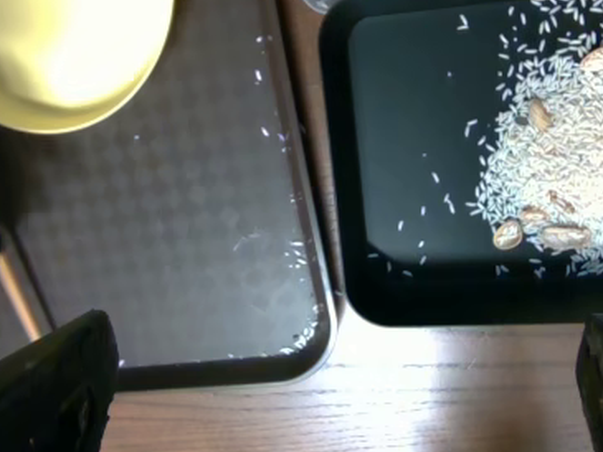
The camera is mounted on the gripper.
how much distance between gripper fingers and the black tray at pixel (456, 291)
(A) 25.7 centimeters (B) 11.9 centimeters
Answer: A
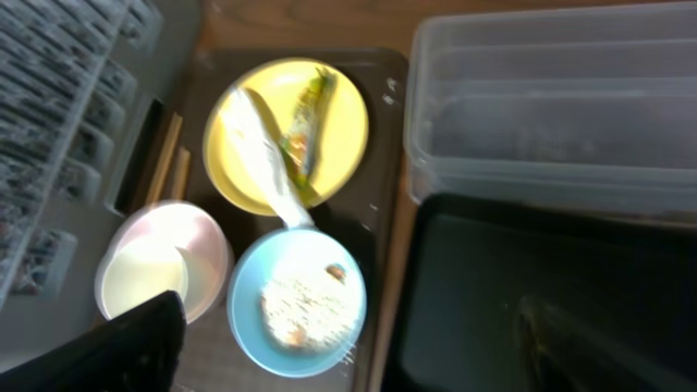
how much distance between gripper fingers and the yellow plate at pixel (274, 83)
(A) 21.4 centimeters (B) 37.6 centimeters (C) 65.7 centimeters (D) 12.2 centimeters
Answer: B
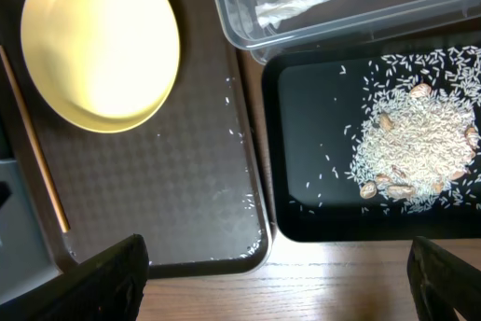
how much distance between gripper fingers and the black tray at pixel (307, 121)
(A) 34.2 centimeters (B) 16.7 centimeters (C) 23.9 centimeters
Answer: C
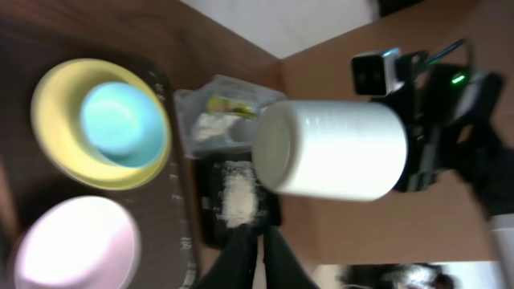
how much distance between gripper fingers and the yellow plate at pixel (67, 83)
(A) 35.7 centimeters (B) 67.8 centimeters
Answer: A
